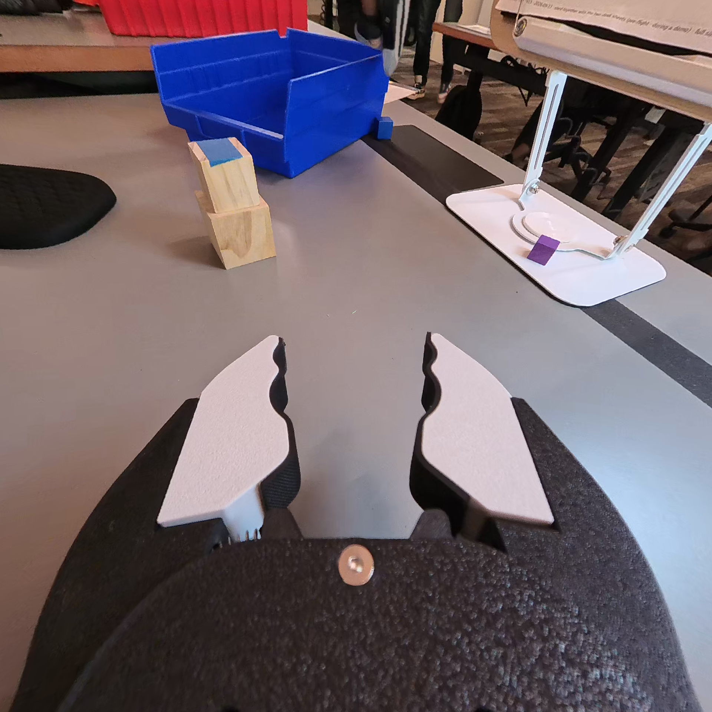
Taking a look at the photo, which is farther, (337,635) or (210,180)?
(210,180)

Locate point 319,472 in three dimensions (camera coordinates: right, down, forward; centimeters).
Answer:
(-2.2, 7.0, 17.9)

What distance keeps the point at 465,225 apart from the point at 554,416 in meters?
0.25

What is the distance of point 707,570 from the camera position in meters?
0.16

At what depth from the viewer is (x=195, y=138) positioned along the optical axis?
42.0 centimetres

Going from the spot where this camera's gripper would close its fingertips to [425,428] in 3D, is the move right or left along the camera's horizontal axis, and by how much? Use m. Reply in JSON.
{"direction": "right", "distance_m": 0.019}

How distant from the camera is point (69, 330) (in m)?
0.23

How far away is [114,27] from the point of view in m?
0.56

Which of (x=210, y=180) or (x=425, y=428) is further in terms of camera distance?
(x=210, y=180)

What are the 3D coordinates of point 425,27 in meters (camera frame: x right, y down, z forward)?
(0.668, -3.174, 2.885)

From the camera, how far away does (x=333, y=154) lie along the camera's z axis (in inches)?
18.26

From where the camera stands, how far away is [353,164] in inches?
17.59

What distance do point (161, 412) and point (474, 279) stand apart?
0.29 m

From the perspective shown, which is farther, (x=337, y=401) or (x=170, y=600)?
(x=337, y=401)

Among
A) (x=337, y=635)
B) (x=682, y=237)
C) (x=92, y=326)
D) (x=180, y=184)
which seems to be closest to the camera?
(x=337, y=635)

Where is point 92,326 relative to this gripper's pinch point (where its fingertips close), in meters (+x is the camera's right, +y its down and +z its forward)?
(-0.204, -0.014, 0.087)

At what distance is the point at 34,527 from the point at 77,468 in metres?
0.03

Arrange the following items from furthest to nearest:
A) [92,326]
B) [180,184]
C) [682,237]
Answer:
[682,237] > [180,184] > [92,326]

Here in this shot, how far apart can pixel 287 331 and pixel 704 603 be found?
0.961 ft

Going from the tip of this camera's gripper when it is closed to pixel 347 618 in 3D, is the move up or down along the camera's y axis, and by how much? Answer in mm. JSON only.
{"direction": "down", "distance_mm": 47}

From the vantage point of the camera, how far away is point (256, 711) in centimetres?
3.6

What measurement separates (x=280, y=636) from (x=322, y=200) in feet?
1.35

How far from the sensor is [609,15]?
224 mm

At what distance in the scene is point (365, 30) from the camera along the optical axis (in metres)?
0.36

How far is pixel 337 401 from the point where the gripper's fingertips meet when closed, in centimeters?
7.7

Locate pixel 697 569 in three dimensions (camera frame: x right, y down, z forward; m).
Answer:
(0.187, 0.117, 0.164)

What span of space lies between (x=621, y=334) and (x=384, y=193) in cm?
31.0
